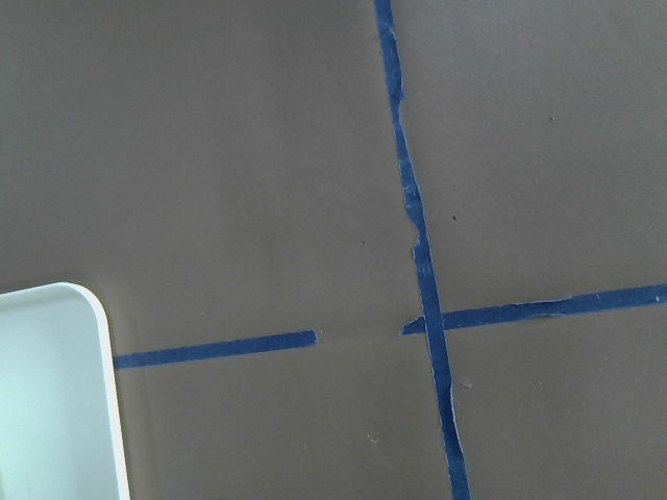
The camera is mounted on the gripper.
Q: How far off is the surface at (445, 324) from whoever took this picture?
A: 276 millimetres
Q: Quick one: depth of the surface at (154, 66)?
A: 338 millimetres
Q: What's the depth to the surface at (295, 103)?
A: 307 millimetres
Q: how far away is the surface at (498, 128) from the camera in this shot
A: 271 millimetres
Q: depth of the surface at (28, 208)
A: 367 millimetres
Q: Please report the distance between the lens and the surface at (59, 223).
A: 357 millimetres
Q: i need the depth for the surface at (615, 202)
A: 253 millimetres
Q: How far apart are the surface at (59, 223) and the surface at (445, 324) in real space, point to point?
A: 286 millimetres
